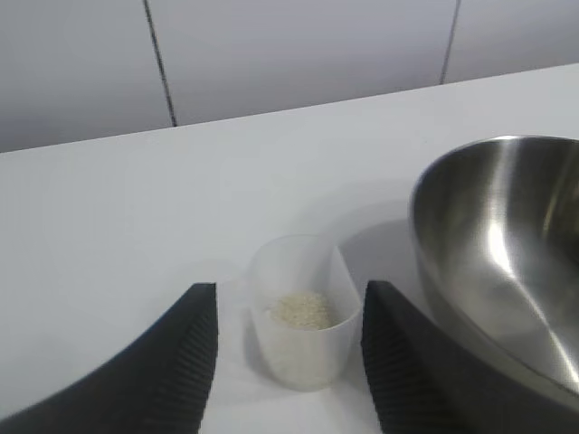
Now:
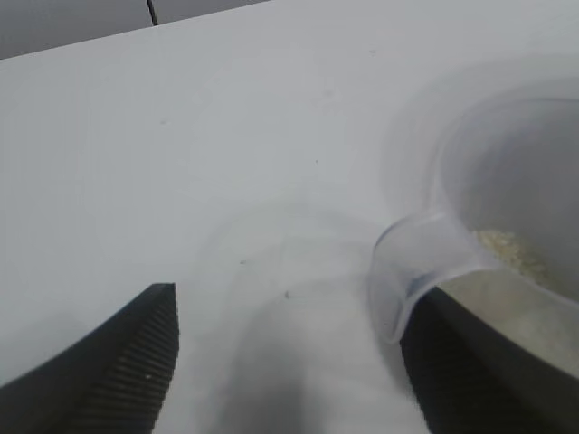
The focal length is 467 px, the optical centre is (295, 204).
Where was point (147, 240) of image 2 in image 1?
[129, 275]
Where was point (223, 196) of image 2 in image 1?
[178, 253]
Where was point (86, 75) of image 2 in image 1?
[113, 162]
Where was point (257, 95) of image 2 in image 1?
[216, 188]
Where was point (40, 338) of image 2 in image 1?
[64, 322]
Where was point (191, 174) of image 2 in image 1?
[163, 237]
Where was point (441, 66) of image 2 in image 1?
[338, 180]
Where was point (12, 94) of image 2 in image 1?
[66, 171]
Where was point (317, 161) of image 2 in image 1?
[239, 237]
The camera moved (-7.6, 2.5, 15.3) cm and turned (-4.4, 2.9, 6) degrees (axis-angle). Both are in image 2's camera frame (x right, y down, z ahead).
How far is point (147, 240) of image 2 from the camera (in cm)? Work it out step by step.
Same point in image 1: (129, 275)
Lens distortion: small
With the camera's turn undone = (129, 275) rotated by (4.4, -2.9, -6) degrees = (110, 258)
Parallax in x = 110 - 147 = -37 px
Pixels from centre = 110 - 295 = -185 px
Depth = (focal length * move right - pixels from centre * move ahead) / parallax = (467 * (-7.6) - (-185) * 15.3) / (-37) = (-3549.2 - (-2830.5)) / (-37) = -718.7 / (-37) = 19.4 cm
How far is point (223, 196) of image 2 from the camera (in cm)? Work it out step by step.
Same point in image 1: (178, 253)
Lens distortion: small
With the camera's turn undone = (178, 253) rotated by (4.4, -2.9, -6) degrees = (157, 231)
Parallax in x = 157 - 223 = -66 px
Pixels from centre = 157 - 295 = -138 px
Depth = (focal length * move right - pixels from centre * move ahead) / parallax = (467 * (-7.6) - (-138) * 15.3) / (-66) = (-3549.2 - (-2111.4)) / (-66) = -1437.8 / (-66) = 21.8 cm
